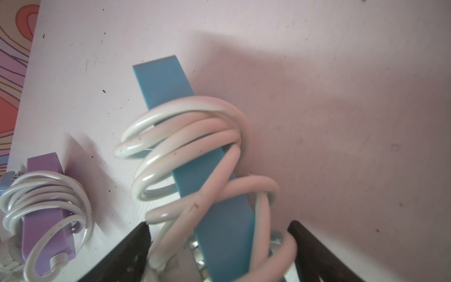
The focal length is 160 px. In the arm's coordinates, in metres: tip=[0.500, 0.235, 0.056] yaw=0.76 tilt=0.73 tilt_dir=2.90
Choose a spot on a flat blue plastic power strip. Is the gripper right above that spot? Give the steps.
Flat blue plastic power strip: at (166, 80)
Spot straight below the gripper: (218, 230)
Offset right in the picture ~ -0.029 m
Offset up in the picture ~ 0.087 m
Picture right, in the arm's axes = (cos(yaw), sin(yaw)) = (cos(0.76), sin(0.76)) = (0.725, 0.689)
Picture up, in the arm's axes = (-sin(yaw), cos(yaw)) = (-0.689, 0.725)
Move = offset right * picture right + offset up * picture up = -0.029 * (0.725, 0.689) + 0.087 * (-0.689, 0.725) = (-0.081, 0.043) m
Goal = tip + move = (0.500, 0.235) + (-0.081, 0.043) = (0.419, 0.278) m
Distance to move = sqrt((-0.081)**2 + 0.043**2) = 0.092 m
Lined up (within 0.02 m)? 0.092 >= 0.02, so no
